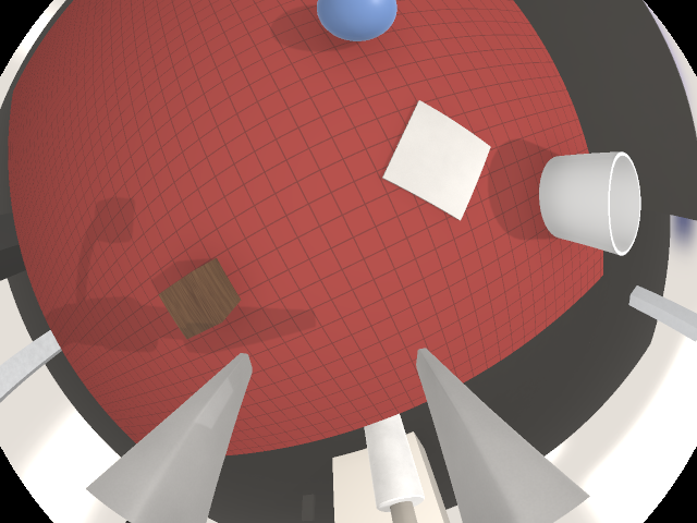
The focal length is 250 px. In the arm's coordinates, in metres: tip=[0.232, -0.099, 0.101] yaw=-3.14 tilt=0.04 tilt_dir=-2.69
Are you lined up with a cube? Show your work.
Cube: at (200, 299)
Spot straight below the gripper: (331, 312)
Gap right in the image ≈ -0.087 m
Gap up in the image ≈ 0.030 m
Image right, in the arm's axes = (cos(yaw), sin(yaw)) = (cos(-3.14), sin(-3.14)) = (-1.000, -0.002)
Image up, in the arm's axes = (-sin(yaw), cos(yaw)) = (0.002, -1.000)
Move = gap right · image right + gap up · image up = -0.087 · (-1.000, -0.002) + 0.030 · (0.002, -1.000) = (0.087, -0.030) m
New position = tip + move = (0.232, -0.099) + (0.087, -0.030) = (0.319, -0.129) m
Distance to move = √(0.087² + (-0.030)²) = 0.092 m
Lined up (within 0.02 m)? 0.092 ≥ 0.02, so no
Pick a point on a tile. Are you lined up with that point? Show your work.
Tile: at (438, 160)
Spot straight below the gripper: (331, 312)
Gap right in the image ≈ 0.084 m
Gap up in the image ≈ 0.116 m
Image right, in the arm's axes = (cos(yaw), sin(yaw)) = (cos(-3.14), sin(-3.14)) = (-1.000, -0.002)
Image up, in the arm's axes = (-sin(yaw), cos(yaw)) = (0.002, -1.000)
Move = gap right · image right + gap up · image up = 0.084 · (-1.000, -0.002) + 0.116 · (0.002, -1.000) = (-0.084, -0.116) m
New position = tip + move = (0.232, -0.099) + (-0.084, -0.116) = (0.148, -0.215) m
Distance to move = √((-0.084)² + (-0.116)²) = 0.143 m
Lined up (within 0.02 m)? 0.143 ≥ 0.02, so no
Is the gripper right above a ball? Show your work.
Ball: at (356, 17)
Spot straight below the gripper: (331, 312)
Gap right in the image ≈ 0.022 m
Gap up in the image ≈ 0.209 m
Image right, in the arm's axes = (cos(yaw), sin(yaw)) = (cos(-3.14), sin(-3.14)) = (-1.000, -0.002)
Image up, in the arm's axes = (-sin(yaw), cos(yaw)) = (0.002, -1.000)
Move = gap right · image right + gap up · image up = 0.022 · (-1.000, -0.002) + 0.209 · (0.002, -1.000) = (-0.022, -0.209) m
New position = tip + move = (0.232, -0.099) + (-0.022, -0.209) = (0.210, -0.308) m
Distance to move = √((-0.022)² + (-0.209)²) = 0.210 m
Lined up (within 0.02 m)? 0.210 ≥ 0.02, so no
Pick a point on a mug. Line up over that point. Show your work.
Mug: at (587, 199)
Spot straight below the gripper: (331, 312)
Gap right in the image ≈ 0.197 m
Gap up in the image ≈ 0.096 m
Image right, in the arm's axes = (cos(yaw), sin(yaw)) = (cos(-3.14), sin(-3.14)) = (-1.000, -0.002)
Image up, in the arm's axes = (-sin(yaw), cos(yaw)) = (0.002, -1.000)
Move = gap right · image right + gap up · image up = 0.197 · (-1.000, -0.002) + 0.096 · (0.002, -1.000) = (-0.197, -0.096) m
New position = tip + move = (0.232, -0.099) + (-0.197, -0.096) = (0.035, -0.195) m
Distance to move = √((-0.197)² + (-0.096)²) = 0.219 m
Lined up before the move (within 0.02 m)? 0.219 ≥ 0.02, so no
